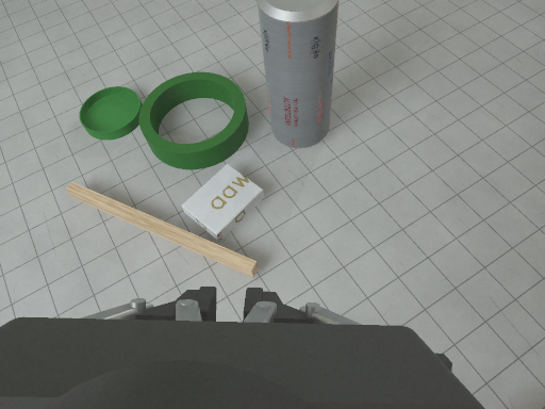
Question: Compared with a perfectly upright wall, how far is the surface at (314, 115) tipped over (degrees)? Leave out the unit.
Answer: 0

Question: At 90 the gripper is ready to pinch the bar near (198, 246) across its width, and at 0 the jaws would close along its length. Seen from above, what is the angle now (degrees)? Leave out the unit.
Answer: 25

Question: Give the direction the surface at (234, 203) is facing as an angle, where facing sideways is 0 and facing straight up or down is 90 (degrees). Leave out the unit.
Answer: 90

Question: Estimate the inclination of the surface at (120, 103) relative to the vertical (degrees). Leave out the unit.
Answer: 90

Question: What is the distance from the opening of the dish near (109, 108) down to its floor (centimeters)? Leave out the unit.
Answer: 0.8

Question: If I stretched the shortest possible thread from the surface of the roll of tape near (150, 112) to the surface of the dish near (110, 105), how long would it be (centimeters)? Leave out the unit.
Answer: 1.0

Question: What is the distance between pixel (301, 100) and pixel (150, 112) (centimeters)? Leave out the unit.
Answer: 14.4

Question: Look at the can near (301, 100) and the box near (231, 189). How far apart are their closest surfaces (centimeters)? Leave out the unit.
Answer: 5.0

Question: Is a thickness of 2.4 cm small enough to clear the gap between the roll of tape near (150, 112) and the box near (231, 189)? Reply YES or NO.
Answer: NO

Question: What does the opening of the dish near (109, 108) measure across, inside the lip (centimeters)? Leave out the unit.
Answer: 5.6

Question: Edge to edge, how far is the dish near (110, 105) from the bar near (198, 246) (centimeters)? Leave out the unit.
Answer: 5.6

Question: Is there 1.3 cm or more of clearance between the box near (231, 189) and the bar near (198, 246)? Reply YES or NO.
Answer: NO

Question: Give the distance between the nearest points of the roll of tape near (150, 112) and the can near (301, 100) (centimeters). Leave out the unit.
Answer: 2.1

